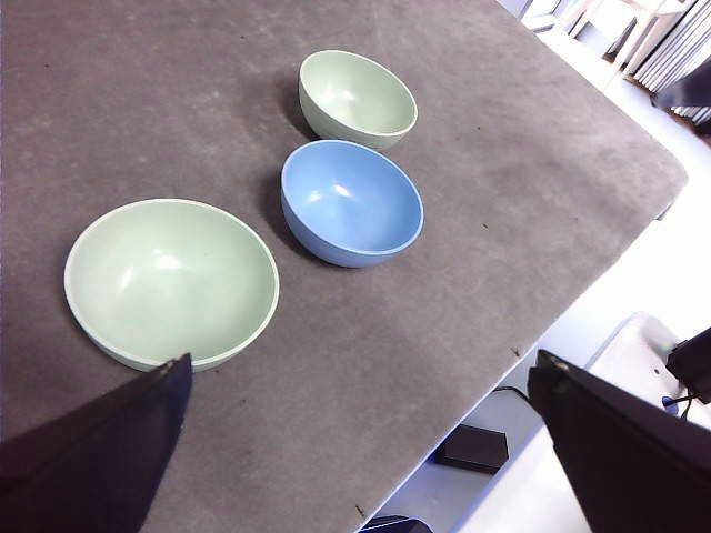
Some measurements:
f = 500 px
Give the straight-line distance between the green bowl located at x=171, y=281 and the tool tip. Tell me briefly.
30.5 cm away.
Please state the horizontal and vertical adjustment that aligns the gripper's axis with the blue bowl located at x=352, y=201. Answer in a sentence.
The in-plane displacement from the gripper axis to the blue bowl located at x=352, y=201 amounts to 1.1 cm left and 4.7 cm down.
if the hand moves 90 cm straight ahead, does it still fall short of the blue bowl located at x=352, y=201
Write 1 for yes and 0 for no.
0
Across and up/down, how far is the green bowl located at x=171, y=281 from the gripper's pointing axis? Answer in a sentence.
It's 15.1 cm left and 7.8 cm down in the gripper's frame.
